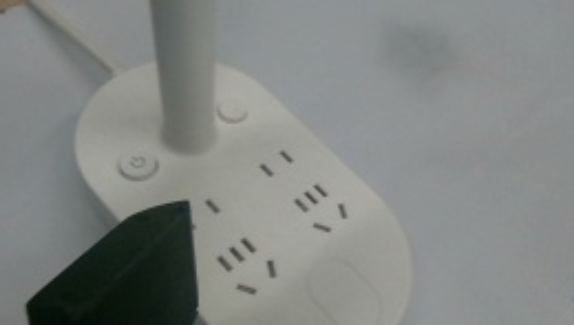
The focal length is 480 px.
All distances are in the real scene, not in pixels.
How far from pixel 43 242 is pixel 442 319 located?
19.4 centimetres

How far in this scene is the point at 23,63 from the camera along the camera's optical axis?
11.16 inches

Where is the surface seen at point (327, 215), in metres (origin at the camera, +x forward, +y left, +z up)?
(0.220, -0.019, -0.025)

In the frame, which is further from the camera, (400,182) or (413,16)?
(413,16)

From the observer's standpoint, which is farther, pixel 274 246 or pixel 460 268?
pixel 460 268

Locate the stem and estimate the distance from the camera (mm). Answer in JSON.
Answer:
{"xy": [184, 43], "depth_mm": 176}

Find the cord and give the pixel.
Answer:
[65,27]

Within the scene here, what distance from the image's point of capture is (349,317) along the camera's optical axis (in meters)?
0.195

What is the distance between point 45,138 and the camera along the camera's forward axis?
10.22 inches

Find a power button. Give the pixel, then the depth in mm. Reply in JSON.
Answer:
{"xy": [137, 164], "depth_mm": 219}

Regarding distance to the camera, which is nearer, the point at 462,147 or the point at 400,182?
the point at 400,182

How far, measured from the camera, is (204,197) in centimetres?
21.6

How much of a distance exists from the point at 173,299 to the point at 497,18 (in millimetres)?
368

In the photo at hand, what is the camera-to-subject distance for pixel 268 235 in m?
0.210

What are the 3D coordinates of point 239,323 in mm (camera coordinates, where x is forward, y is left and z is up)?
(188, 18, -64)

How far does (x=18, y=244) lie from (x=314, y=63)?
0.193 meters

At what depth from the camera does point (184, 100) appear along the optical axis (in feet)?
0.656

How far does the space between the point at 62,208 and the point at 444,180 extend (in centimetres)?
20.4

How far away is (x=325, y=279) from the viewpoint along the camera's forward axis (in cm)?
20.2

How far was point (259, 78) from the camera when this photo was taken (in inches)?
11.92
